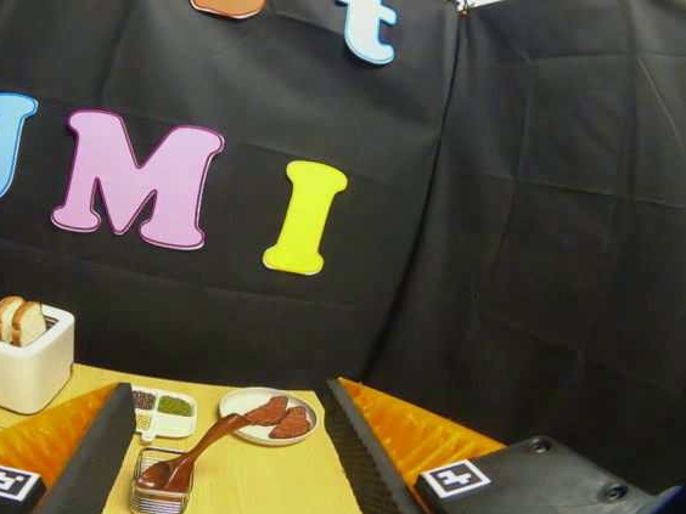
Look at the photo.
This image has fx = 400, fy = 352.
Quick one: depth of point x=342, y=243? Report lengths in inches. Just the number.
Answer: 39.1
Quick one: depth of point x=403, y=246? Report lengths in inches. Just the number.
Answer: 42.7
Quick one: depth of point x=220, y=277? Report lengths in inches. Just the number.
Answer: 34.3
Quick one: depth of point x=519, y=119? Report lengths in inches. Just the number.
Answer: 36.3
